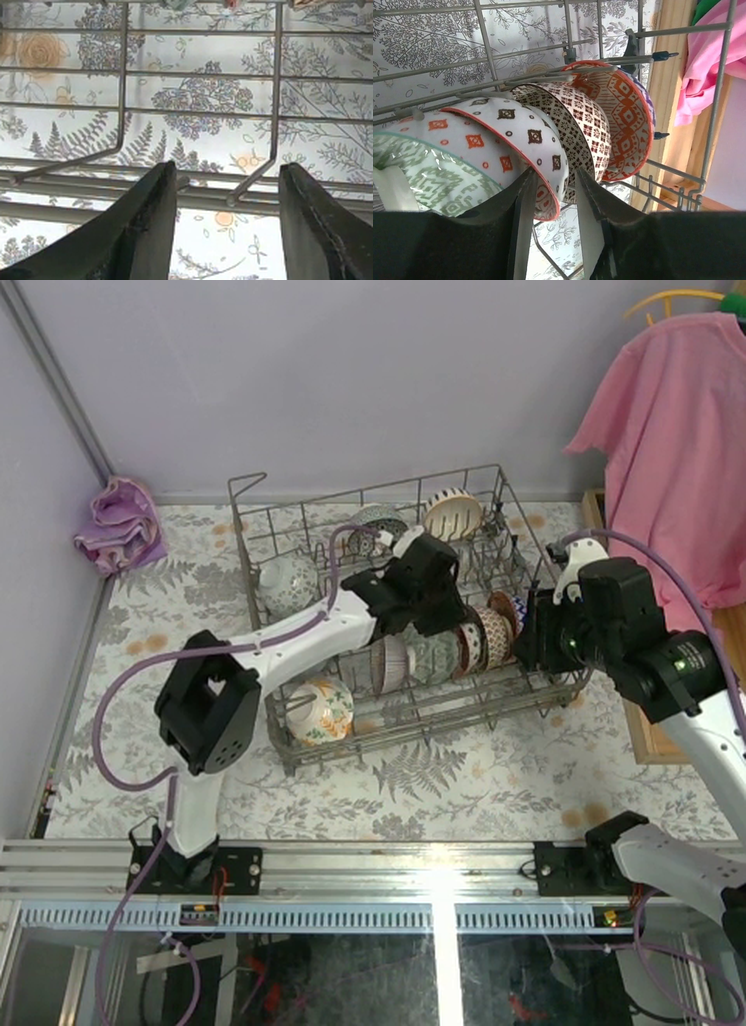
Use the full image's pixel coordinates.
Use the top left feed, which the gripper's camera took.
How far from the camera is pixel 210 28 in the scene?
402 mm

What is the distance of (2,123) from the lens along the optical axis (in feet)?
1.52

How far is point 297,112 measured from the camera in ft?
1.27

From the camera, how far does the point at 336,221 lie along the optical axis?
0.310 ft

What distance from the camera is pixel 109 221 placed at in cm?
9.9

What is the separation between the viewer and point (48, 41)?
1.454ft

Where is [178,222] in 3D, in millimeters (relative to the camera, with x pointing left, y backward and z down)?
(5, -423, 61)

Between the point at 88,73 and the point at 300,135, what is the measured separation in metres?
0.17

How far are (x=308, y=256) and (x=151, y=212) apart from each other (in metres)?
0.03

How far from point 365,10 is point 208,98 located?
12.8 centimetres

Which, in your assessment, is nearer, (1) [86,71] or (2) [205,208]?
(2) [205,208]

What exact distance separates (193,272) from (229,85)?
0.466 ft

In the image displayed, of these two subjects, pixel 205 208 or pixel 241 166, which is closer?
pixel 205 208

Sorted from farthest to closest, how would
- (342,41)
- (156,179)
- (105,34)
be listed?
1. (105,34)
2. (342,41)
3. (156,179)

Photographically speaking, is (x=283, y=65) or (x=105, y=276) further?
(x=283, y=65)

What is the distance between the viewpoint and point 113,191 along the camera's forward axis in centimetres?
27.0

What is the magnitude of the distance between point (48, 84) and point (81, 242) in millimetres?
373

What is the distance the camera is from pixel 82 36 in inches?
17.09

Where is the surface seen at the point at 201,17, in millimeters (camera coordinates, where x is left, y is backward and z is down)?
(-11, -403, -90)

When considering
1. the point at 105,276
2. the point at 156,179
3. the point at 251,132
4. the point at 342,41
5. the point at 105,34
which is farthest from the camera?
the point at 105,34

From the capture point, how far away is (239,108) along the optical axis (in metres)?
0.40

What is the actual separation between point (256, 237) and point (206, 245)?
3.8 centimetres

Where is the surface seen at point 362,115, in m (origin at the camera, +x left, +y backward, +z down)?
(-0.122, -0.375, -0.017)
